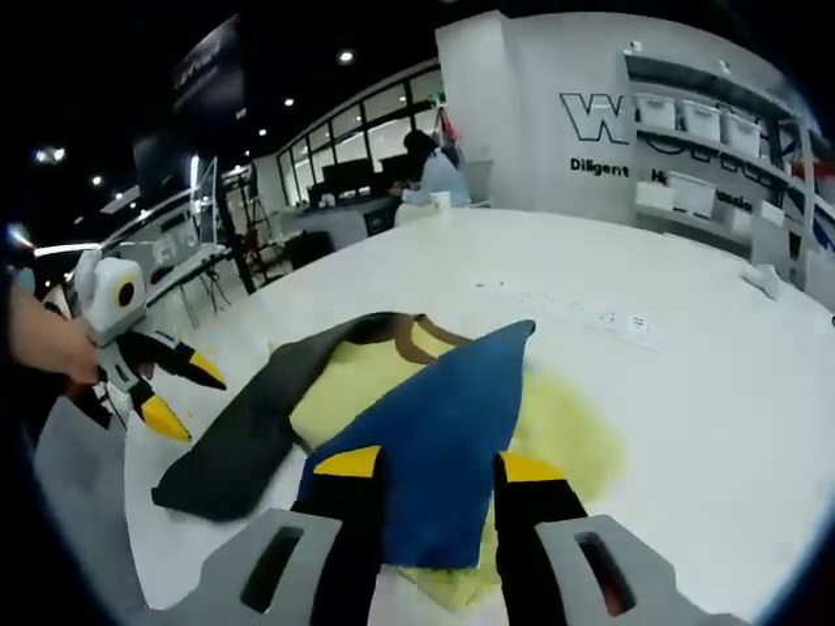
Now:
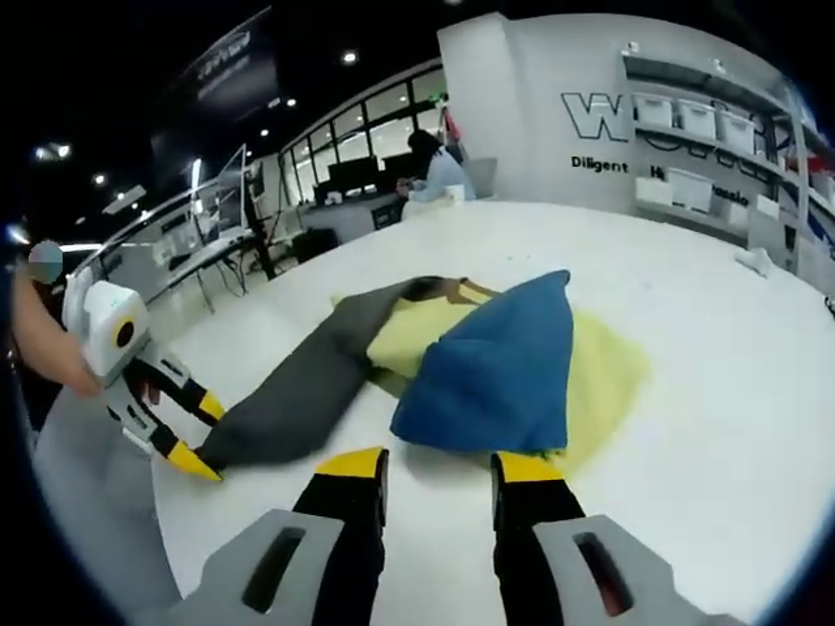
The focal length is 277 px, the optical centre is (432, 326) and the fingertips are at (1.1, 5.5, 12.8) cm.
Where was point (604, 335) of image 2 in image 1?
[567, 409]
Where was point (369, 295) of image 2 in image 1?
[308, 341]
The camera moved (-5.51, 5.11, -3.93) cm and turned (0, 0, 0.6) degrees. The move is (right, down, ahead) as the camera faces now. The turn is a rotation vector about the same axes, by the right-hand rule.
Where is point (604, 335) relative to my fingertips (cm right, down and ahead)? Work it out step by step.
Match in image 1: (567, 409)
Lens distortion: too large to triangulate
Depth ≈ 21.9 cm
Right of the camera ≈ 15.8 cm
Down from the camera ≈ 0.8 cm
Offset = (right, down, depth) − fingertips = (15.8, 0.8, 21.9) − (1.1, 5.5, 12.8) = (14.7, -4.7, 9.1) cm
Between the fingers? no
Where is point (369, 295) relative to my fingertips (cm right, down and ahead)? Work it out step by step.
Match in image 1: (308, 341)
Lens distortion: too large to triangulate
Depth ≈ 29.8 cm
Right of the camera = (x − centre x) × depth ÷ focal length = (369 − 432) × 29.8 ÷ 277 = -6.8 cm
Down from the camera = (y − centre y) × depth ÷ focal length = (295 − 326) × 29.8 ÷ 277 = -3.3 cm
Offset = (right, down, depth) − fingertips = (-6.8, -3.3, 29.8) − (1.1, 5.5, 12.8) = (-7.9, -8.8, 17.0) cm
Between the fingers? no
